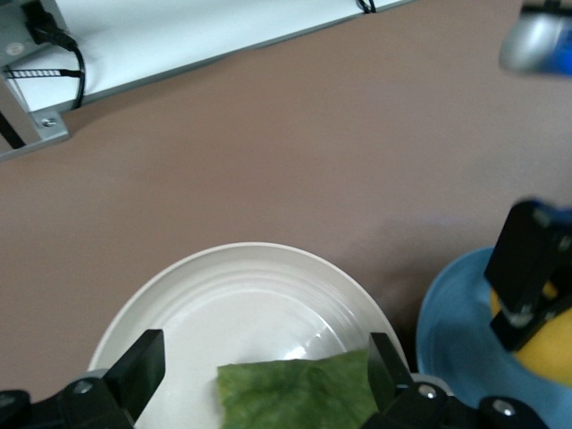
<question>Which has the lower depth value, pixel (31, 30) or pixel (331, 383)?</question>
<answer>It's pixel (331, 383).</answer>
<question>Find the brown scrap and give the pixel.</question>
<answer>I don't see any brown scrap in this image.</answer>
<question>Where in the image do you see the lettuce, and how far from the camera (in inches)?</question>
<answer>(295, 394), 8.2 in</answer>
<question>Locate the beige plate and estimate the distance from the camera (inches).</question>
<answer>(224, 286), 10.0 in</answer>
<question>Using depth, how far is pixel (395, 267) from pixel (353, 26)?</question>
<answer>They're about 14.6 in apart.</answer>
